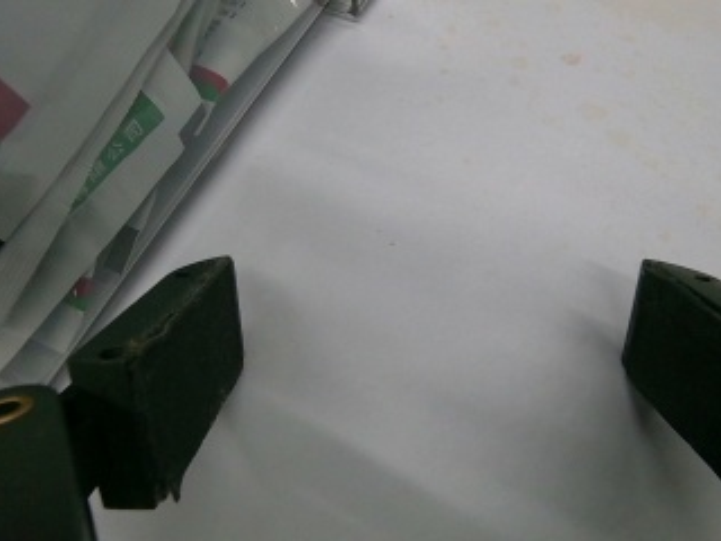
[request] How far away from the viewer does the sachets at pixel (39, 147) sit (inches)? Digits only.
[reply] 3.0
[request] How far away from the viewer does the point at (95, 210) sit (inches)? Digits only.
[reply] 3.7
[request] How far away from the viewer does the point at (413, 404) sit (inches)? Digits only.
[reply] 3.8
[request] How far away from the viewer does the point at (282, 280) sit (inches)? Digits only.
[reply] 4.4
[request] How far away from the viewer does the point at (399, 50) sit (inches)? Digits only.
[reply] 5.6
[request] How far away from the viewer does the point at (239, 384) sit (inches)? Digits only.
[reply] 4.0
